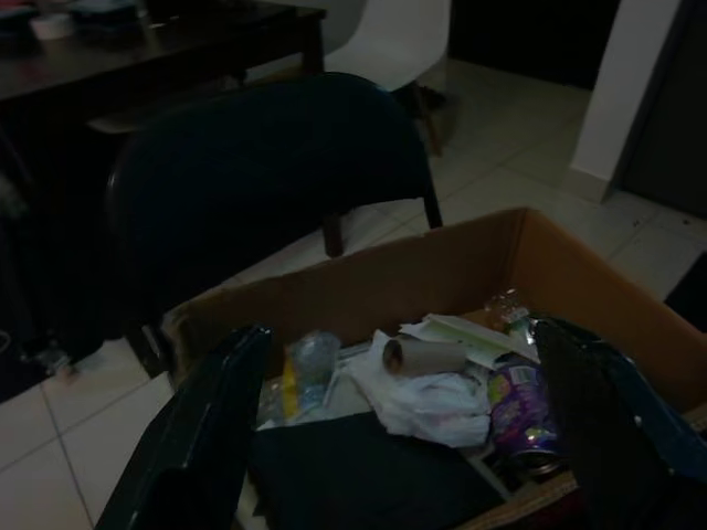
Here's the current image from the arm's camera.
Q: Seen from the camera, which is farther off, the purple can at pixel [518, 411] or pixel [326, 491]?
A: The purple can at pixel [518, 411]
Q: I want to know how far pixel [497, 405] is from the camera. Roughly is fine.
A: About 0.50m
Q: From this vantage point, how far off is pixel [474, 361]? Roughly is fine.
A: About 0.54m
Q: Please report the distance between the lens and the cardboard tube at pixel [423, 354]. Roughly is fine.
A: About 0.51m
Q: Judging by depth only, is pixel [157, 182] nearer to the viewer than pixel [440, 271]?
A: Yes
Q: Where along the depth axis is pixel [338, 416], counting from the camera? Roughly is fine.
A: About 0.52m
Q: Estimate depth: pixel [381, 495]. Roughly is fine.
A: About 0.42m
